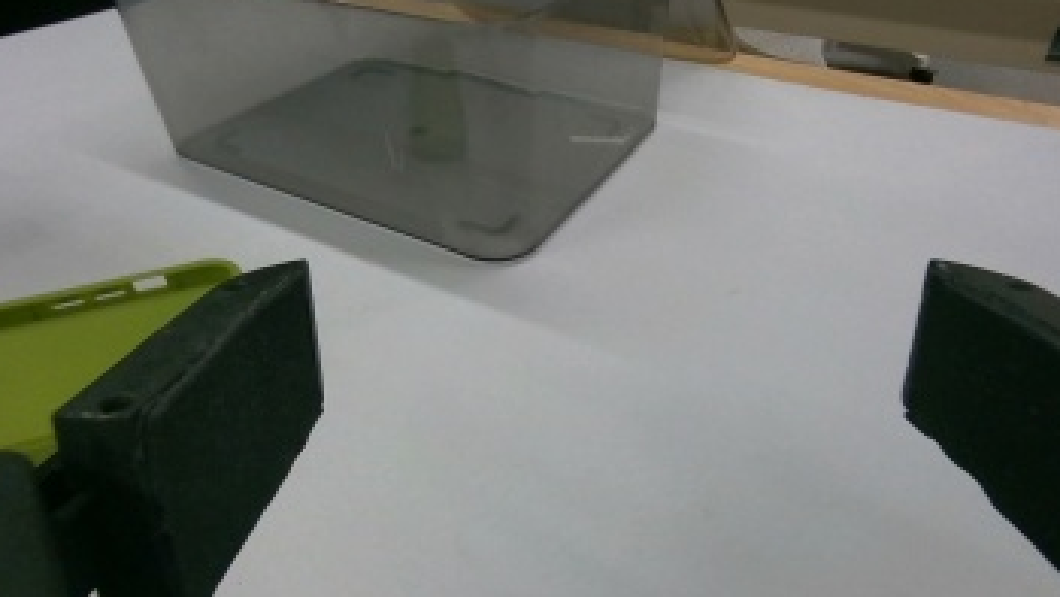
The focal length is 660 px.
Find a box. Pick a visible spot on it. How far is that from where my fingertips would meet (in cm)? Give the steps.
Where the fingertips would meet: at (604, 294), depth ≈ 11.2 cm
Box: at (401, 59), depth ≈ 23.3 cm
Ahead = object depth - fingertip depth = 23.3 - 11.2 = 12.1 cm
Right of the fingertips ≈ -6.2 cm
Down from the fingertips ≈ -7.5 cm
Distance = √(ahead² + right² + down²) = √(12.1² + (-6.2)² + (-7.5)²) = 15.5 cm
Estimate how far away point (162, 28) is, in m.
0.295
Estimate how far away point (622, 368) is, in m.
0.221
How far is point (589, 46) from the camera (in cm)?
25.9
